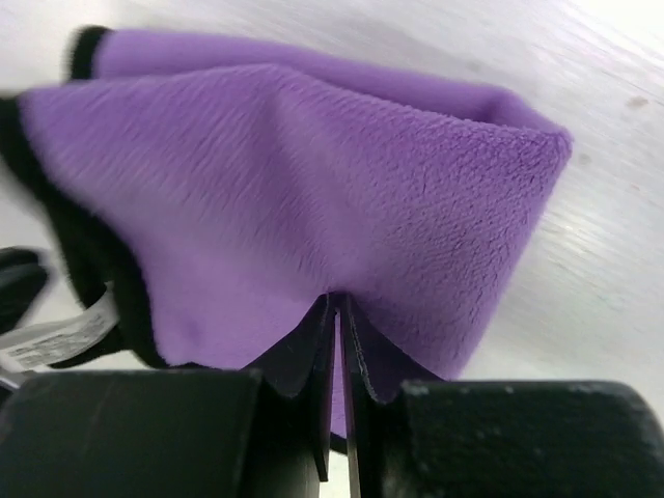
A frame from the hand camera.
Prompt: Can you see whether the spot at pixel (134, 302) or the spot at pixel (305, 220) is farther from the camera?
Response: The spot at pixel (134, 302).

Prompt: Tell me the distance from the viewpoint to the spot at pixel (236, 474). Use metres.
Response: 0.03 m.

Prompt: Quick one: depth of the spot at pixel (67, 229)? Use metres.
Response: 0.13 m.

Prompt: What is the distance between the camera and the spot at pixel (581, 115)? Use metres.
Response: 0.12 m.

Prompt: What distance is there between the spot at pixel (67, 229) and the spot at pixel (581, 115)? Use metres.
Response: 0.16 m.

Prompt: Find the distance between the spot at pixel (371, 78) and the camera. Use metres.
Response: 0.12 m.

